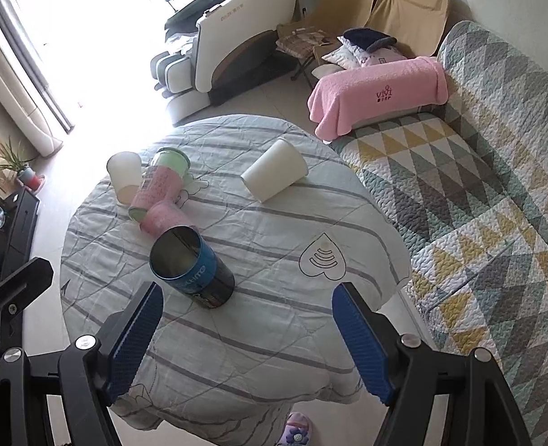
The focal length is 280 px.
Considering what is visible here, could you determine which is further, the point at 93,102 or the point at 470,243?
the point at 93,102

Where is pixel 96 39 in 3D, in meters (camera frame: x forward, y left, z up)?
(1.992, 1.800, 1.922)

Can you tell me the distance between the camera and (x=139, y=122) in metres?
1.94

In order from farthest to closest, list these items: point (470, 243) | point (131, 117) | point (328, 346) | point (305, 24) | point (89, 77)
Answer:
point (89, 77) → point (131, 117) → point (305, 24) → point (470, 243) → point (328, 346)

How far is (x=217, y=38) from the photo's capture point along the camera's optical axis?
1.43 metres

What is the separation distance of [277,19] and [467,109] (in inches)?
57.11

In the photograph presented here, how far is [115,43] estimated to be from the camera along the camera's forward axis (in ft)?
6.95

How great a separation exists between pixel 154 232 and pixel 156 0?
280.1 cm

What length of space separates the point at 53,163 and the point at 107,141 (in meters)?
0.66

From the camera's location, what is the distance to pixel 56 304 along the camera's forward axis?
3.761 ft

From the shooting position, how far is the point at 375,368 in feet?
0.26

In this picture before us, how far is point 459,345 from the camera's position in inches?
22.53

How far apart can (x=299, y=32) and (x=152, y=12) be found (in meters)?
1.60

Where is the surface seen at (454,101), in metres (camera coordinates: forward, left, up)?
(0.901, -0.771, 0.492)

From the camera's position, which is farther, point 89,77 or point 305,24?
point 89,77

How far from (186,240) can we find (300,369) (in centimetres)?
20.2

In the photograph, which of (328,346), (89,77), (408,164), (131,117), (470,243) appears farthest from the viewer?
(89,77)

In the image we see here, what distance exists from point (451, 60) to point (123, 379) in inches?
51.61

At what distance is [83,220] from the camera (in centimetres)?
46.7

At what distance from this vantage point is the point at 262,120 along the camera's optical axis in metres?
0.55

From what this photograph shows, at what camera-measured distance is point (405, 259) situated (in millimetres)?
449

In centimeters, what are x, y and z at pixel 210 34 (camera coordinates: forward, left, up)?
(138.0, 35.7, 114.5)

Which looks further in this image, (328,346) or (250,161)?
(250,161)
